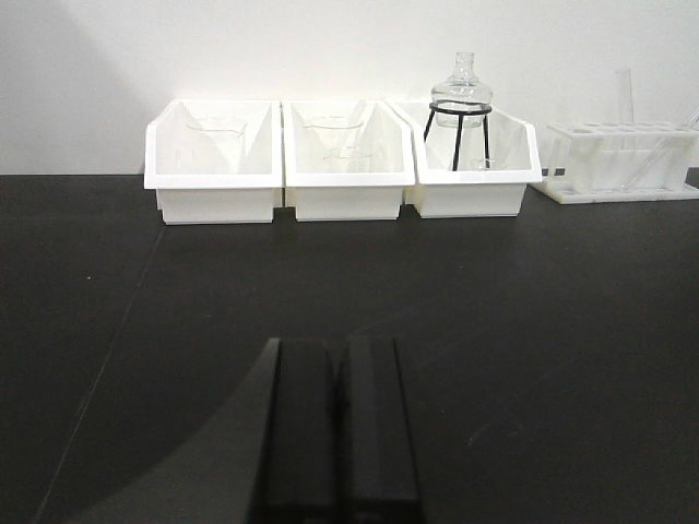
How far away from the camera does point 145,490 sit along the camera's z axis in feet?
0.220

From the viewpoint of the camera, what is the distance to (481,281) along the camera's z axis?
1.762 feet

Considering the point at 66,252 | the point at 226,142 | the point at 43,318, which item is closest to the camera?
the point at 43,318

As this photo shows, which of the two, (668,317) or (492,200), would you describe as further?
(492,200)

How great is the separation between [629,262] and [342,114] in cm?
43.3

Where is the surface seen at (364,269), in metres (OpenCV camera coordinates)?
(0.027, 0.032, 0.556)

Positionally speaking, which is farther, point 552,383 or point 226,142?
point 226,142

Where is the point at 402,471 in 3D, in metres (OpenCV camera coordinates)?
(0.009, 0.032, 0.075)

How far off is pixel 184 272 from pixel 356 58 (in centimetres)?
43.6

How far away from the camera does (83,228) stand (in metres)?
0.629

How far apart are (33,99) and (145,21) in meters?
0.197

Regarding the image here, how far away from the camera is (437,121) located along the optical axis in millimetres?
712

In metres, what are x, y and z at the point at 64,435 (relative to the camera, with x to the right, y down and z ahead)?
(-0.169, 0.122, 0.337)

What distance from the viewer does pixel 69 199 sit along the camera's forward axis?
0.717m

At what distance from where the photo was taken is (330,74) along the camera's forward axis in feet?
2.638

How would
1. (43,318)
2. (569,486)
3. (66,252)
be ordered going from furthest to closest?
(66,252), (43,318), (569,486)

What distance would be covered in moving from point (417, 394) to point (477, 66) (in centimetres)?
81.1

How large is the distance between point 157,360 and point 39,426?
88 millimetres

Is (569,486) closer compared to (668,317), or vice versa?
(569,486)

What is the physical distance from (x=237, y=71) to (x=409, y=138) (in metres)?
0.292

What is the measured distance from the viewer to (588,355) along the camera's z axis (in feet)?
1.409

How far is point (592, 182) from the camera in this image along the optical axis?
768mm

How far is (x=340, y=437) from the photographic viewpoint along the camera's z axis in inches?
3.33
